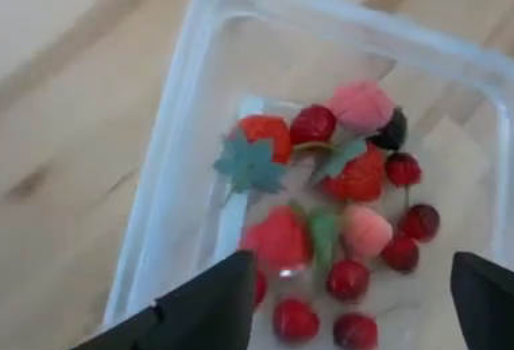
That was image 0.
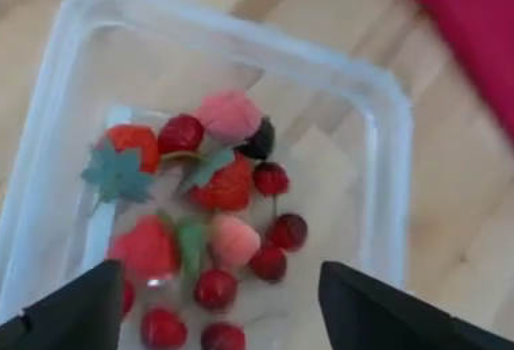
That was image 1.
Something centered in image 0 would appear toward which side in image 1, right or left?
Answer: Left
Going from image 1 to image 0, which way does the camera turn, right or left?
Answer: Left
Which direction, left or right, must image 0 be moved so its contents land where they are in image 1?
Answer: Left
